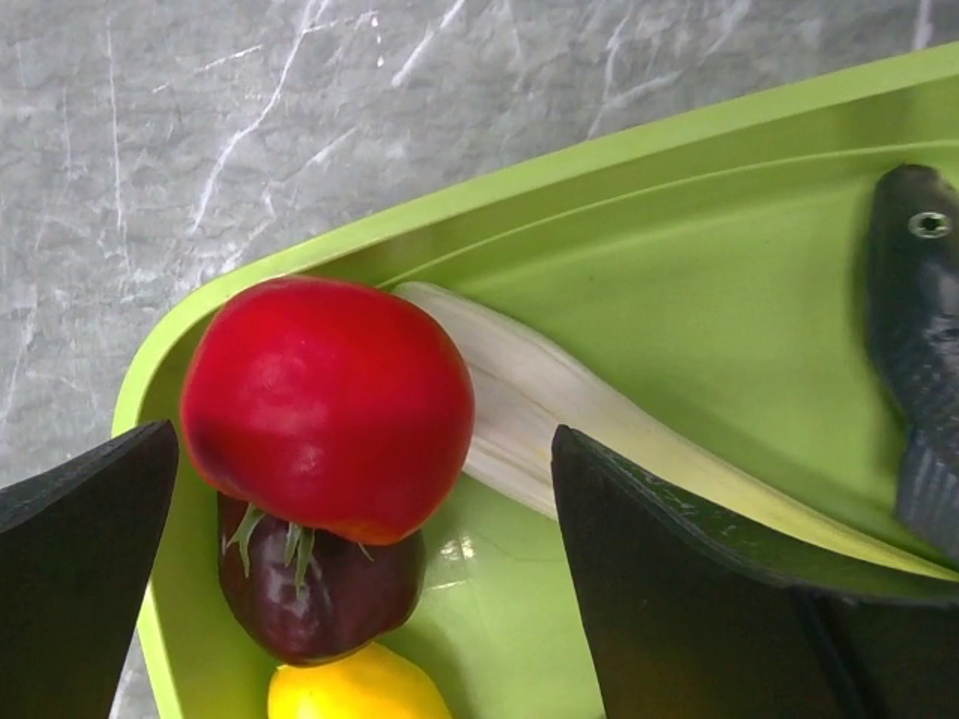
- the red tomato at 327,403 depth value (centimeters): 15
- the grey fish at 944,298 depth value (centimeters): 20
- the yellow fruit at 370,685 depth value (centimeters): 23
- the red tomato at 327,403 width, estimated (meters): 0.07
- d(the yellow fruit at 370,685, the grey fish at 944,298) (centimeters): 23
